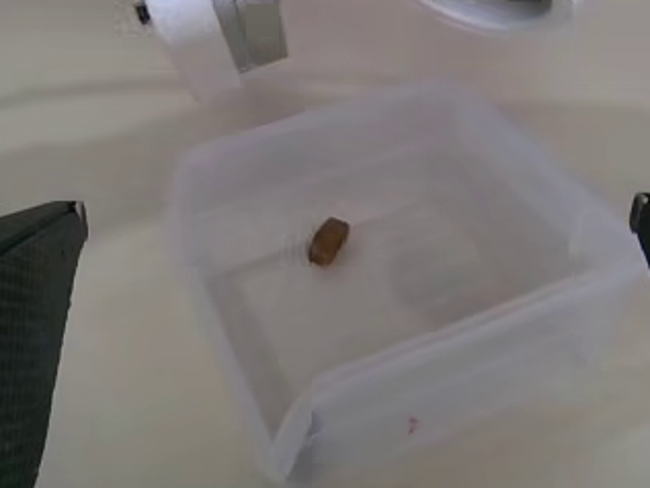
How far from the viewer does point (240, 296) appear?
0.817 feet

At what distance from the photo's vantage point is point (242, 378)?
8.73 inches

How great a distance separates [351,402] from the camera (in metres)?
0.197

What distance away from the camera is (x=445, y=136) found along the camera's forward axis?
29.4cm

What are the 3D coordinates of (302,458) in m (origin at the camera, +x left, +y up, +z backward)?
(0.006, -0.051, -0.197)

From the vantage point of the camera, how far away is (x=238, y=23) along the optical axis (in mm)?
159

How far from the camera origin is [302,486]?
0.197 m

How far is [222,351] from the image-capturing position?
0.230 meters

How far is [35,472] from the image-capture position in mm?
86

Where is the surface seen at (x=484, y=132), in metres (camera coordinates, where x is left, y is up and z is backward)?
(-0.058, 0.041, -0.293)

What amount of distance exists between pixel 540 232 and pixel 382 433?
9.0 cm

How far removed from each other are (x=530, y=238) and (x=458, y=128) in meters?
0.060

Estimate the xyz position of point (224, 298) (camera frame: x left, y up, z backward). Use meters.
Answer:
(0.031, -0.016, -0.249)

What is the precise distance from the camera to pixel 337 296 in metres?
0.247
